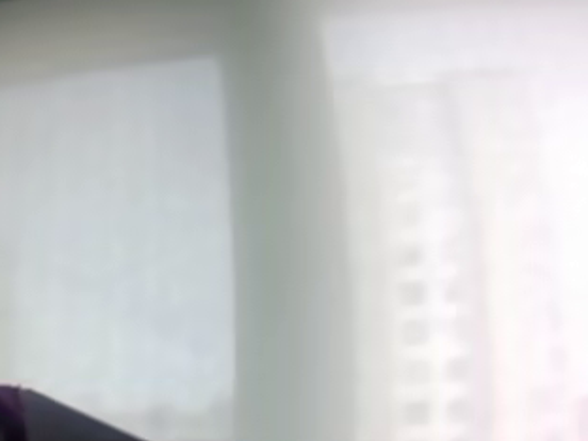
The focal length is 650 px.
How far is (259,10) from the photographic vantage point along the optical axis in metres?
0.804

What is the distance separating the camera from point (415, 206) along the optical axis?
0.736 m

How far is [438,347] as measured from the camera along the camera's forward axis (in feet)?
2.283

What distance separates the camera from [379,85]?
30.36 inches

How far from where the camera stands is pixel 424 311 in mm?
707

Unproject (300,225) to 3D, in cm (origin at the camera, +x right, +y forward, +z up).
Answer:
(0.8, 73.7, -0.5)

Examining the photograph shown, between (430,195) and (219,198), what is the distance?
0.247m

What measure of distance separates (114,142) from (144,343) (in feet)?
0.821

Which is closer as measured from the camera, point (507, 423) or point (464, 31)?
point (507, 423)

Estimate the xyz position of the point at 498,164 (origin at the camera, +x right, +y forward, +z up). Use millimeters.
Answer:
(247, 740, 62)

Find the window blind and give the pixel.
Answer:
(76,227)

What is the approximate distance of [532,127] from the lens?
0.748 metres

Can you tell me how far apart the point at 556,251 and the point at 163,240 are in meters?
0.466

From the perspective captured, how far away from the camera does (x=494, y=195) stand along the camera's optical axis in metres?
0.733

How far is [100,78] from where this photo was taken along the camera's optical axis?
0.797 m

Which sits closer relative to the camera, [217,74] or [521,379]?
[521,379]

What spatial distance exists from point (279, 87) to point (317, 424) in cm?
38.5
